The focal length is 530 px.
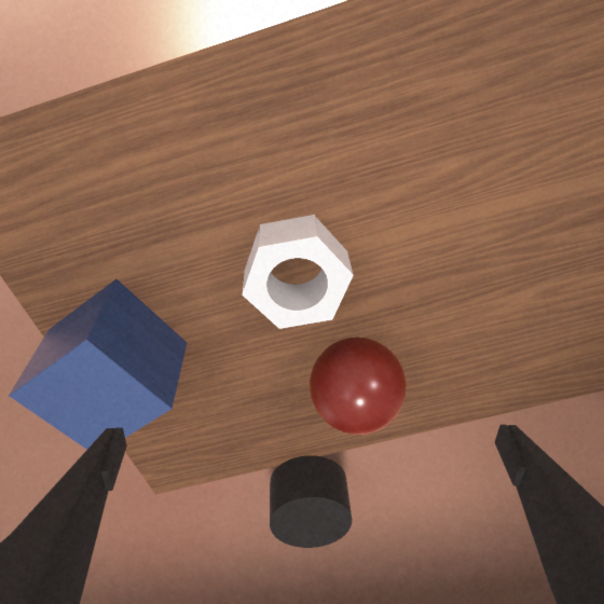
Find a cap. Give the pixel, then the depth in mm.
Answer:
(309, 502), 272 mm

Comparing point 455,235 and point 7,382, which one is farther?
point 7,382

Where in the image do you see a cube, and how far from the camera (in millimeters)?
(104, 368), 198 millimeters

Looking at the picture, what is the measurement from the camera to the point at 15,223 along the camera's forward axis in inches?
8.34

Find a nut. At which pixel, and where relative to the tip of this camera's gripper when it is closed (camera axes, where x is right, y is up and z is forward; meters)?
(301,297), offset (-0.003, 0.037, 0.082)

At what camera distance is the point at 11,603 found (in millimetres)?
90

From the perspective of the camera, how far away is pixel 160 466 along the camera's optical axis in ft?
0.961

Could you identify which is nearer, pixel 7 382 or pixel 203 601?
pixel 7 382

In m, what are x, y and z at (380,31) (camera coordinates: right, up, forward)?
(0.026, 0.091, 0.180)

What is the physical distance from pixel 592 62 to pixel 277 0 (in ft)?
0.369

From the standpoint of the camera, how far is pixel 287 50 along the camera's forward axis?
7.15 inches

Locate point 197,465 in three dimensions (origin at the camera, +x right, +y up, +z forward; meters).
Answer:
(-0.057, -0.090, 0.294)

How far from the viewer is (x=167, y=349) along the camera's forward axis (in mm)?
230

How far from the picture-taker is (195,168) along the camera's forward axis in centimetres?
20.3

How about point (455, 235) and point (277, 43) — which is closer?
point (277, 43)

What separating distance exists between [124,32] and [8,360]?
6.24 inches

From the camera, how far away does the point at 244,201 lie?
0.211 metres

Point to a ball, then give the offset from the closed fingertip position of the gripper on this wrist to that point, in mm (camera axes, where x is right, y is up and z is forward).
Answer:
[357, 385], offset (20, 1, 75)

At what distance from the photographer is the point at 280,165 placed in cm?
20.3

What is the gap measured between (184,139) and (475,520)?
0.929ft
